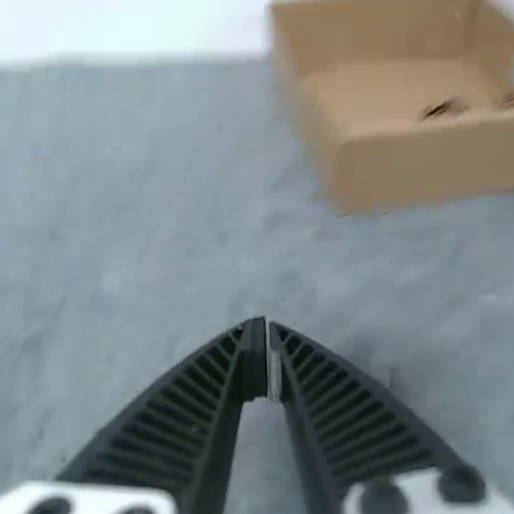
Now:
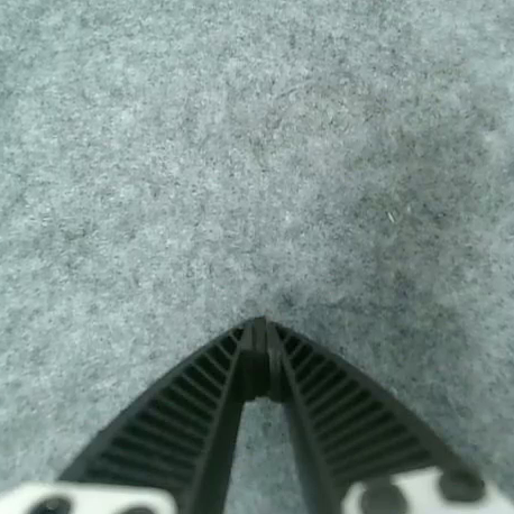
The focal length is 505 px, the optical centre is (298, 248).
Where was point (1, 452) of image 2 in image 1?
out of view
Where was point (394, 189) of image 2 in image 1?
hidden
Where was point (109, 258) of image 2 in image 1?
hidden
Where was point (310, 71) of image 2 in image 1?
hidden
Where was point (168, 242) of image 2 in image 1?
hidden
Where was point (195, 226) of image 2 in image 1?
hidden
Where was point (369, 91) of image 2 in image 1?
hidden
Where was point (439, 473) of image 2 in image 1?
on the gripper
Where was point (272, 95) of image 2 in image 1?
hidden
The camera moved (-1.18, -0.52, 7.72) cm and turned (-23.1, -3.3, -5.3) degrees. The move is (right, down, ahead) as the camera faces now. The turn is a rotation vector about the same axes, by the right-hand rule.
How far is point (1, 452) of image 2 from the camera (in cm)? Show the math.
Same point in image 1: out of view, so can't triangulate
Depth by eye ~ 13.9 cm
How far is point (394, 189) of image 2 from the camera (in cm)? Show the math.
Same point in image 1: hidden, so can't triangulate
Depth by eye ~ 16.5 cm
